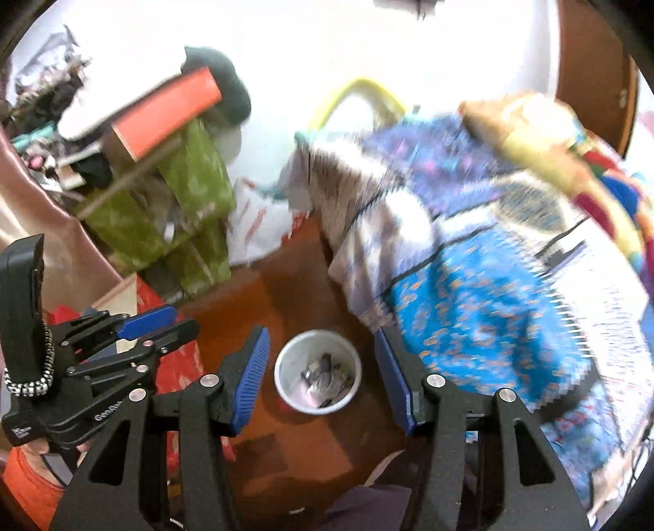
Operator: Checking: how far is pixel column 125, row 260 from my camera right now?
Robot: Around 57.2 cm.
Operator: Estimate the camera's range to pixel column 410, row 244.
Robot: Depth: 31.3 cm.
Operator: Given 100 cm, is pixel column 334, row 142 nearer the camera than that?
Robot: yep
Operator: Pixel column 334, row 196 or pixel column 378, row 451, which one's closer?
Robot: It's pixel column 334, row 196.
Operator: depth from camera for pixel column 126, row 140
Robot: Looks like 31.5 cm.
